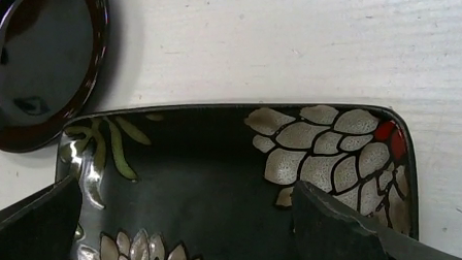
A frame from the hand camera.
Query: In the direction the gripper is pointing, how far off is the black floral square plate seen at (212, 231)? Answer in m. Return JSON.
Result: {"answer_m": 0.017}
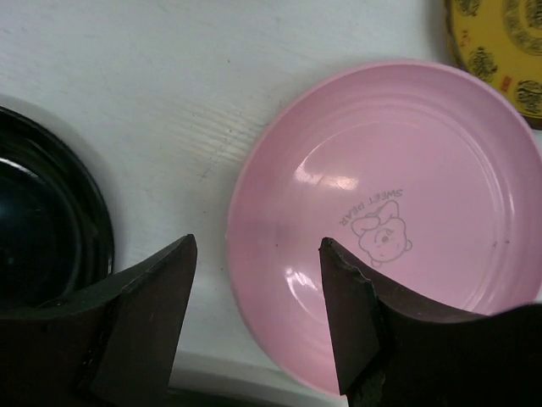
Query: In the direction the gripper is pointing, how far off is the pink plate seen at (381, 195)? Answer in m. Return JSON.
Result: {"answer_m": 0.065}
